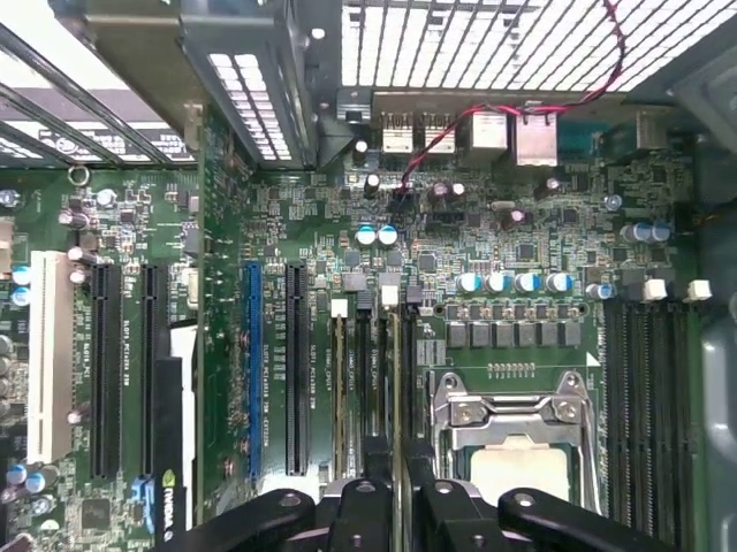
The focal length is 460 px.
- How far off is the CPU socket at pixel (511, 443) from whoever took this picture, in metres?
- 0.198 m
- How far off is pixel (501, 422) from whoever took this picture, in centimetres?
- 19.8 cm
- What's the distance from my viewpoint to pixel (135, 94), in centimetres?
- 13.3 cm
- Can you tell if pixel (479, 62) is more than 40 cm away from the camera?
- no
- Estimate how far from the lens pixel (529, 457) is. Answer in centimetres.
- 19.7 cm
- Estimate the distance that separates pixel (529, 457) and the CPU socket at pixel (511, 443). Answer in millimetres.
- 9 mm
